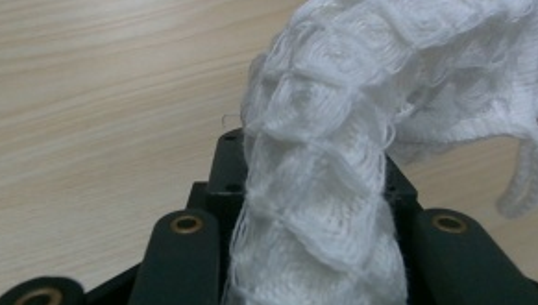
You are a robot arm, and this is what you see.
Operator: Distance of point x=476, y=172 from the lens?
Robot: 7.2 inches
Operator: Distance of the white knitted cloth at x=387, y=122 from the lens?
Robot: 3.1 inches
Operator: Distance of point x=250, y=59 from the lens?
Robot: 8.0 inches
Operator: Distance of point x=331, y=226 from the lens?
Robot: 2.6 inches
